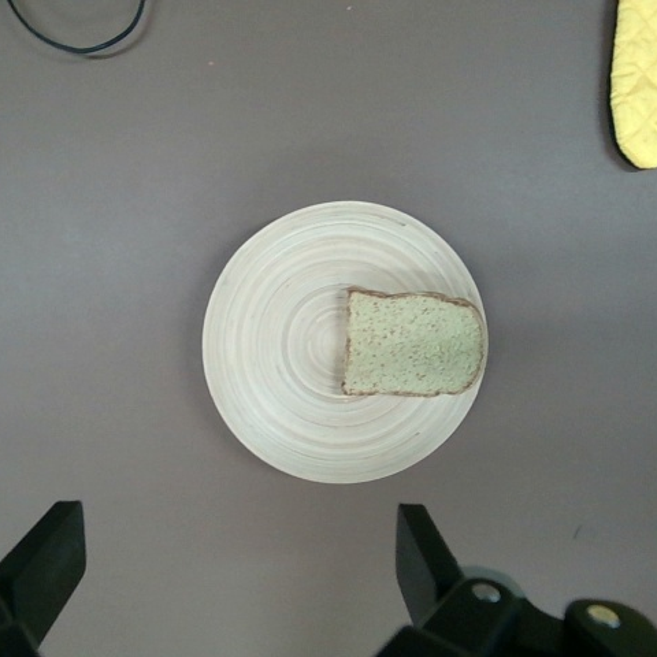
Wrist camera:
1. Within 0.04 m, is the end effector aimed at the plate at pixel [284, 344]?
yep
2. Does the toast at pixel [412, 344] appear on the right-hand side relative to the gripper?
yep
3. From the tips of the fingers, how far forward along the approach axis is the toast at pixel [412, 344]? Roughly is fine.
Around 0.40 m to go.
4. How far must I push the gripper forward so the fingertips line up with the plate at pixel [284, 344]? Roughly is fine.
Still 0.43 m.
